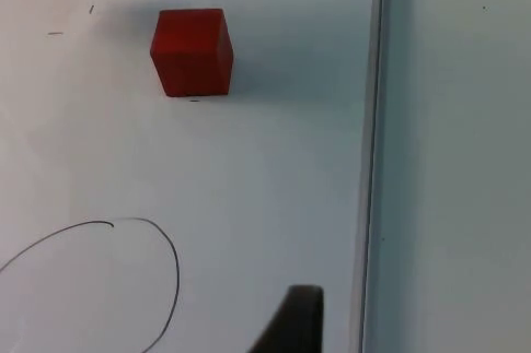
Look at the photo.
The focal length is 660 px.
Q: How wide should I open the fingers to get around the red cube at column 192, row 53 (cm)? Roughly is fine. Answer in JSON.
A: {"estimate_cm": 7}
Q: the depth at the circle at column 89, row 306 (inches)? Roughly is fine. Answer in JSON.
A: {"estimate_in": 17}
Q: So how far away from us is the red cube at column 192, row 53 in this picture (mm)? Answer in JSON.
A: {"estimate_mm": 503}
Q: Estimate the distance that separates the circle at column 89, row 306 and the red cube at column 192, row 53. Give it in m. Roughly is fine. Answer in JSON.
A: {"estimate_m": 0.20}
